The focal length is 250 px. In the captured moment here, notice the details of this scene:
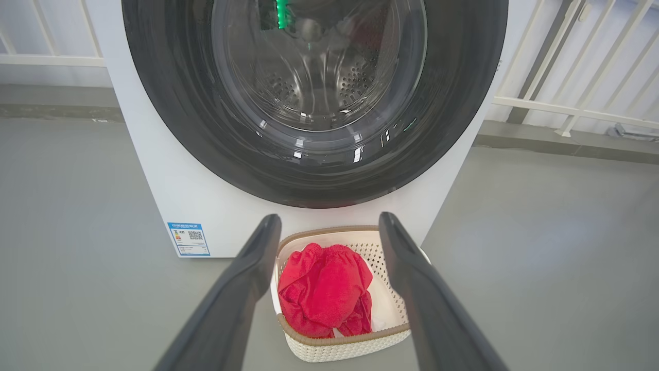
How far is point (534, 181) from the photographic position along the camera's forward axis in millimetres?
1186

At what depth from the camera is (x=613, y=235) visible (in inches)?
36.45

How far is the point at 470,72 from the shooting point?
1.166ft

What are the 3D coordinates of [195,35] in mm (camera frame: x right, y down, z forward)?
(-186, -221, 326)

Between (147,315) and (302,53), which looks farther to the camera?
(147,315)

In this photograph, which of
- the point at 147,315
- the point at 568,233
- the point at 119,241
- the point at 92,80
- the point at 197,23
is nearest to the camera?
the point at 197,23

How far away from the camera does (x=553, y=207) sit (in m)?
1.024

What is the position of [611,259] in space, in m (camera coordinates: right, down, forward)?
(0.956, 0.208, 0.812)

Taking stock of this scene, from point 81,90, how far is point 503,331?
6.674ft

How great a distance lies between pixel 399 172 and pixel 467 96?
15.5 centimetres

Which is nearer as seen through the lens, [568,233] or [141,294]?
[141,294]

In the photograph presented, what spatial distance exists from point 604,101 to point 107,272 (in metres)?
2.544

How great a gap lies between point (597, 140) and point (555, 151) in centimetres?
37.5

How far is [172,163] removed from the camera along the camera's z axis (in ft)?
1.451

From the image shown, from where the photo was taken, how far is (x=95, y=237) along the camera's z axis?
0.641 m

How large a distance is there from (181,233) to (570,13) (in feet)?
6.356

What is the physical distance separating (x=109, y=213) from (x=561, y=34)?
2.136 metres

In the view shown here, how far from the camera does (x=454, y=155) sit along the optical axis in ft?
1.629

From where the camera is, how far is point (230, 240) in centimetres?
58.0

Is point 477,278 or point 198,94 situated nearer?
point 198,94

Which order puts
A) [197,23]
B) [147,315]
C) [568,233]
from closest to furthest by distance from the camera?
[197,23], [147,315], [568,233]

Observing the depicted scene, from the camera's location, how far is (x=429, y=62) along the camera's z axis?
0.361 metres

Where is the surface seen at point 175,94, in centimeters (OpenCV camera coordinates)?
(-22.4, -14.8, 34.5)
